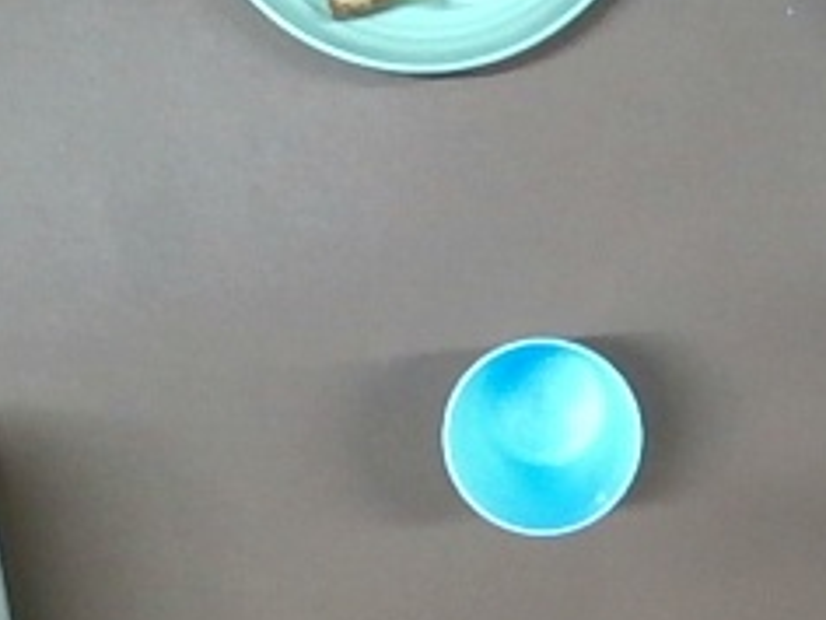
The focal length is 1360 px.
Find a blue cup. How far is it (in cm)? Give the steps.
Pixel: (544, 418)
Endpoints: (442, 436), (642, 436)
Apparent size = 642 - 442 = 200 px
Physical size ≈ 8.3 cm
Distance = focal length × physical size / apparent size = 1360 × 8.3 / 200 = 56.4 cm
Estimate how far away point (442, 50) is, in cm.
57.1
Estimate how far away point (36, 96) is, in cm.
59.4
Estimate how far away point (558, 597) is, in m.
0.619
